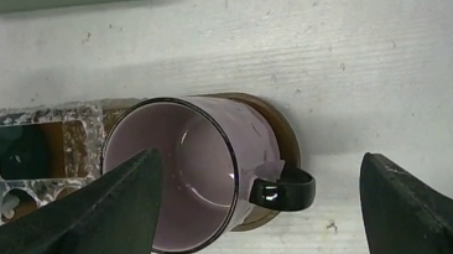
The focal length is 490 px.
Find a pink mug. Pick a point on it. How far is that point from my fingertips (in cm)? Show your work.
Where the fingertips would meet: pixel (258, 161), depth ≈ 14.9 cm
Pink mug: pixel (253, 176), depth ≈ 26.9 cm
Forward = object depth − fingertip depth = 26.9 − 14.9 = 12.0 cm
Right of the fingertips ≈ -0.6 cm
Down from the fingertips ≈ 2.3 cm
Distance = √(forward² + right² + down²) = √(12.0² + (-0.6)² + 2.3²) = 12.2 cm
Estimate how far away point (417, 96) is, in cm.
33.7
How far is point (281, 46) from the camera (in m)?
0.369
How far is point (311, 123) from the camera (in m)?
0.362
